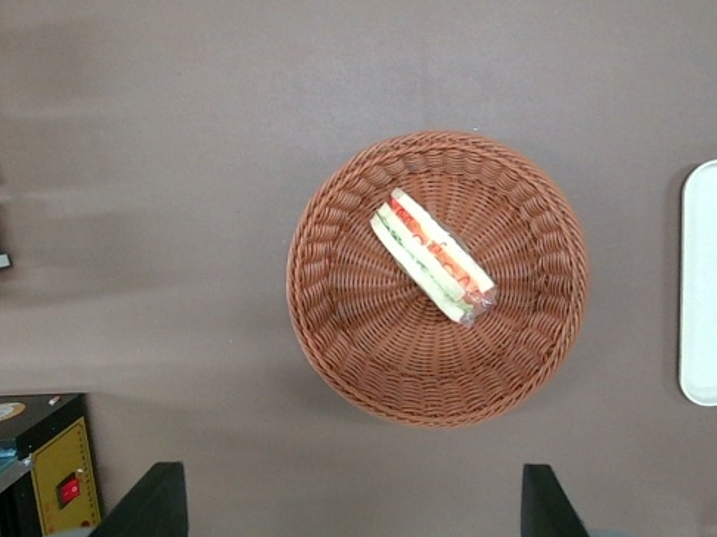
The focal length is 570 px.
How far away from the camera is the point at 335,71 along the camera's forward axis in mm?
584

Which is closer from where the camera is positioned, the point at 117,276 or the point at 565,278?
the point at 565,278

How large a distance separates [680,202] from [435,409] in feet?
1.094

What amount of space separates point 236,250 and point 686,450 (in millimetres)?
546

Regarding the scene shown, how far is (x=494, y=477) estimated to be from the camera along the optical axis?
0.633 meters

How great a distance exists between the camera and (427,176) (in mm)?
576

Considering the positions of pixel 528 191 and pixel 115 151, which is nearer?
pixel 528 191

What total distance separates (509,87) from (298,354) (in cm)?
35.6

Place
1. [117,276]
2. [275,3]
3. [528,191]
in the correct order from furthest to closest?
[117,276] > [275,3] > [528,191]

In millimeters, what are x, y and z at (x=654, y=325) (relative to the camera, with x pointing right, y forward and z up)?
(320, 594, -61)

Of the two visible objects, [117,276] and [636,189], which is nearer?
[636,189]

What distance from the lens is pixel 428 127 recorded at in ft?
1.916

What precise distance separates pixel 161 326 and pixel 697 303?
1.896 ft

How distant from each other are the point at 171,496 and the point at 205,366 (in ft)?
1.688

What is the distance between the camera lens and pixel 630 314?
594 millimetres

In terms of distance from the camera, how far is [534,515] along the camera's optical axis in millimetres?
126

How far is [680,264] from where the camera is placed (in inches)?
22.88

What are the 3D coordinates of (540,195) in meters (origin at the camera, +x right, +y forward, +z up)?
(0.173, 0.534, 0.069)

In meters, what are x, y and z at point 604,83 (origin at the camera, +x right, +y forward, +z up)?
(0.247, 0.563, 0.186)

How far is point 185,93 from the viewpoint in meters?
0.599

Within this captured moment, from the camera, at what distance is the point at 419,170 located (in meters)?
0.571

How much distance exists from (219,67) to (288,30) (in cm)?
7.9

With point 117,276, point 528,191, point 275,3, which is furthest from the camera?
point 117,276
